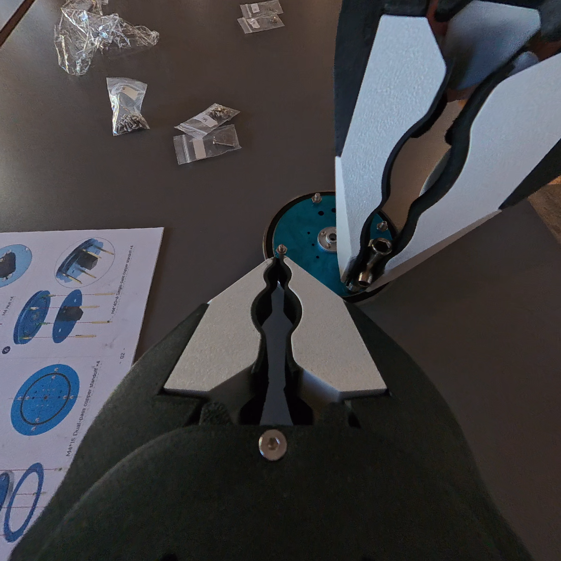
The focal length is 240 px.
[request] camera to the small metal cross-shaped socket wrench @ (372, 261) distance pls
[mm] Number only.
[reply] 112
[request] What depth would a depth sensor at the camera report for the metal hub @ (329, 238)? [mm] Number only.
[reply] 160
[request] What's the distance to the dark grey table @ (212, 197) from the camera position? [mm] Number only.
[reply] 214
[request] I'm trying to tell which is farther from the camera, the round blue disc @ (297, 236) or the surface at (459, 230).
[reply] round blue disc @ (297, 236)
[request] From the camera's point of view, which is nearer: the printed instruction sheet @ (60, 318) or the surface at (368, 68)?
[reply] surface at (368, 68)
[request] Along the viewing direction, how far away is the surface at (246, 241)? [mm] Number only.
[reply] 194
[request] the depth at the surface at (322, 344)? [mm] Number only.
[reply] 78
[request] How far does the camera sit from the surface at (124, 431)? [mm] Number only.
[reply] 56
